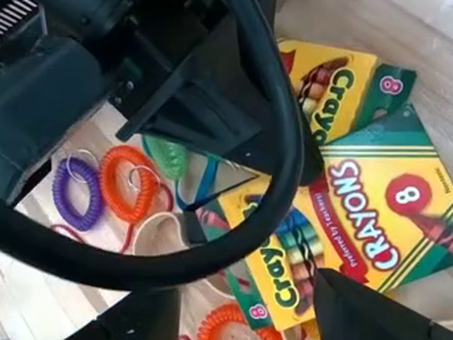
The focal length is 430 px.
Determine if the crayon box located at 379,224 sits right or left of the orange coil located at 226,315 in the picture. right
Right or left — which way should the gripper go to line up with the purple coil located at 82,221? left
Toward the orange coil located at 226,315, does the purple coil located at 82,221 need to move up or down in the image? down
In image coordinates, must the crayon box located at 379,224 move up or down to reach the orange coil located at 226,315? down
